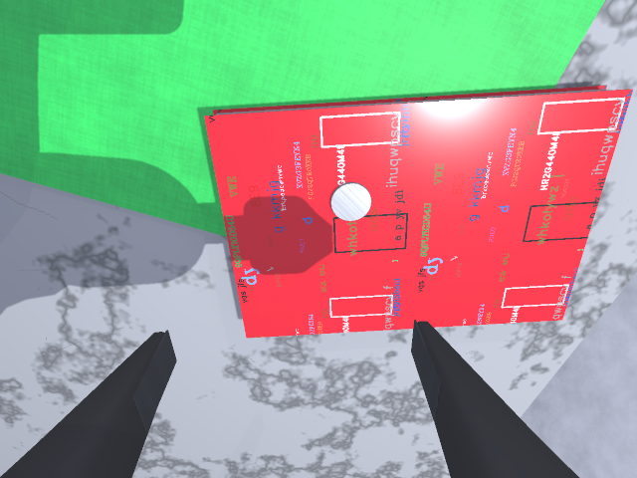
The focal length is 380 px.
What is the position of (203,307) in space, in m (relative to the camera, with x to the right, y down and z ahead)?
(-0.071, 0.042, 0.232)

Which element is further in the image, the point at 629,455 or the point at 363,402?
the point at 629,455

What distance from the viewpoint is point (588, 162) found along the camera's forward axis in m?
0.175

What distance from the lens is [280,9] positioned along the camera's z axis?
6.26 inches

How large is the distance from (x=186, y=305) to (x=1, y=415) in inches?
7.02

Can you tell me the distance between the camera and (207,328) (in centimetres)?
24.0

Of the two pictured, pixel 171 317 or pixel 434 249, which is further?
pixel 171 317

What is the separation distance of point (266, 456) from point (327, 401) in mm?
79

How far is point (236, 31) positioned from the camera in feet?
0.533

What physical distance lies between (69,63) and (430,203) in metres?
0.176

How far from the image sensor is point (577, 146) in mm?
171

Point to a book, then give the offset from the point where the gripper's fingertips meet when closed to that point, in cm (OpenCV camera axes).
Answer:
(433, 217), offset (6.6, -4.5, 5.7)

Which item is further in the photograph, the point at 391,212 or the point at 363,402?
the point at 363,402

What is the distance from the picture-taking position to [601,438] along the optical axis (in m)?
0.540

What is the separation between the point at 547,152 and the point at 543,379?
0.177 meters

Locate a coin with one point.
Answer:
(350, 201)

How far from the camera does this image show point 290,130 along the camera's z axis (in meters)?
0.165

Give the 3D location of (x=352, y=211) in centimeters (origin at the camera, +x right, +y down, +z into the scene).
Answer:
(1.7, -1.3, 18.2)

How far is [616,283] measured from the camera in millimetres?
230
